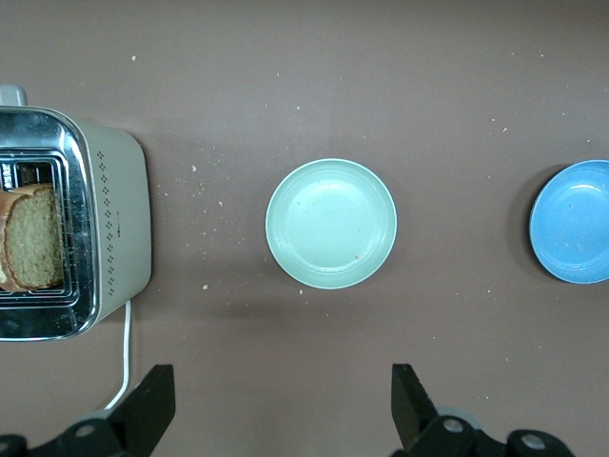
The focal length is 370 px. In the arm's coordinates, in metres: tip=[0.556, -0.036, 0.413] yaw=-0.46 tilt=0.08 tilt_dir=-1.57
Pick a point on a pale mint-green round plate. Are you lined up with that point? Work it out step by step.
Pale mint-green round plate: pixel (330, 213)
Where the gripper would land: (291, 230)
Offset right in the picture: about 0.062 m
Offset up in the picture: about 0.024 m
Picture right, in the arm's axes = (cos(yaw), sin(yaw)) = (cos(-0.46), sin(-0.46)) = (0.896, -0.444)
Picture up, in the arm's axes = (-sin(yaw), cos(yaw)) = (0.444, 0.896)
Move = offset right * picture right + offset up * picture up = 0.062 * (0.896, -0.444) + 0.024 * (0.444, 0.896) = (0.066, -0.006) m
New position = tip + move = (0.556, -0.036) + (0.066, -0.006) = (0.622, -0.042) m
Length of the move = sqrt(0.066^2 + (-0.006)^2) = 0.066 m
Lined up (within 0.02 m)? 0.066 >= 0.02, so no
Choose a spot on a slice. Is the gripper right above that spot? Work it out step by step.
Slice: pixel (30, 226)
Where the gripper would land: (291, 230)
Offset right in the picture: about -0.256 m
Offset up in the picture: about 0.041 m
Picture right, in the arm's axes = (cos(yaw), sin(yaw)) = (cos(-0.46), sin(-0.46)) = (0.896, -0.444)
Picture up, in the arm's axes = (-sin(yaw), cos(yaw)) = (0.444, 0.896)
Move = offset right * picture right + offset up * picture up = -0.256 * (0.896, -0.444) + 0.041 * (0.444, 0.896) = (-0.211, 0.150) m
New position = tip + move = (0.556, -0.036) + (-0.211, 0.150) = (0.345, 0.114) m
Length of the move = sqrt((-0.211)^2 + 0.150^2) = 0.259 m
Lined up (within 0.02 m)? 0.259 >= 0.02, so no
